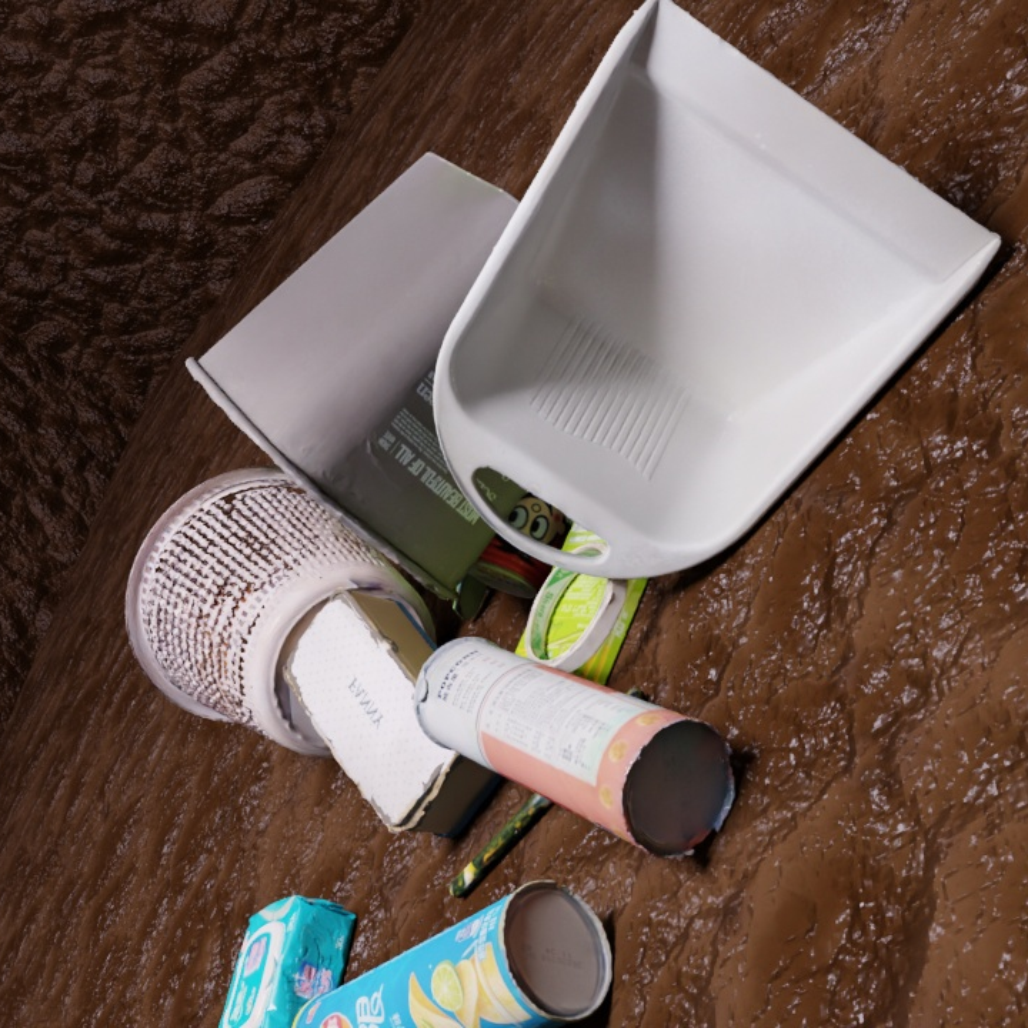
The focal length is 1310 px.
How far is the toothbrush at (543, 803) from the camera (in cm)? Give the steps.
Edge pixels: (644, 693), (452, 896)
Actual size across the line of sight ≈ 16.6 cm
Apparent size = √((644 - 452)² + (896 - 693)²) = 279 px
Depth = focal length × actual size / apparent size = 1310 × 16.6 / 279 = 77.9 cm
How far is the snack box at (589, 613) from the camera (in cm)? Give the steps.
Edge pixels: (601, 539), (546, 665)
Actual size across the line of sight ≈ 8.8 cm
Apparent size = √((601 - 546)² + (665 - 539)²) = 137 px
Depth = focal length × actual size / apparent size = 1310 × 8.8 / 137 = 84.1 cm
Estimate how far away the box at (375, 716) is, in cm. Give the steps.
Edge pixels: (333, 596), (451, 836)
Actual size across the line of sight ≈ 17.9 cm
Apparent size = √((451 - 333)² + (836 - 596)²) = 267 px
Depth = focal length × actual size / apparent size = 1310 × 17.9 / 267 = 87.8 cm
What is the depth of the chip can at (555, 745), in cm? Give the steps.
Edge pixels: (416, 687), (731, 806)
Actual size across the line of sight ≈ 18.3 cm
Apparent size = √((731 - 416)² + (806 - 687)²) = 337 px
Depth = focal length × actual size / apparent size = 1310 × 18.3 / 337 = 71.1 cm
